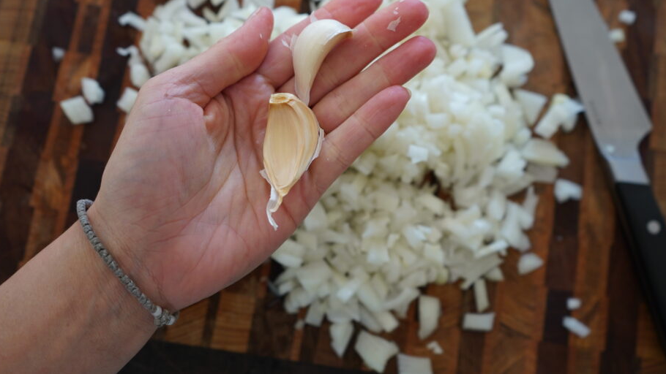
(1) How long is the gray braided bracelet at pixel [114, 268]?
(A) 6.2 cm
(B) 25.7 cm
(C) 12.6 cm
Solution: (A)
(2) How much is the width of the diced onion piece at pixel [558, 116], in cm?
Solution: 1.8 cm
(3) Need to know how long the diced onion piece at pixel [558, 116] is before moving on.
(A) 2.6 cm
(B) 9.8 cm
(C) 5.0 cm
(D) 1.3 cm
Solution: (A)
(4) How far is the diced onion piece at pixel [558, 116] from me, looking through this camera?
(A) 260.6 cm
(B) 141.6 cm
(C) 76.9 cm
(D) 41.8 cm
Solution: (D)
